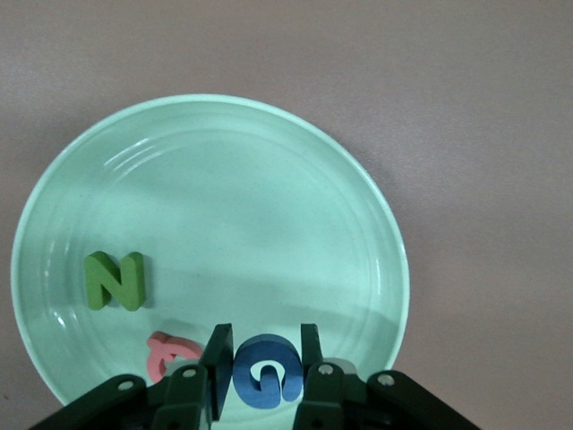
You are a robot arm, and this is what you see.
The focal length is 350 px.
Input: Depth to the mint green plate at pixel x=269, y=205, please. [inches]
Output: 7
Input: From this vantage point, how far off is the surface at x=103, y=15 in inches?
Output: 7
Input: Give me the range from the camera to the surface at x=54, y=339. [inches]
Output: 7
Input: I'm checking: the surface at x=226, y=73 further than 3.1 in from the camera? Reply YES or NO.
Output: YES
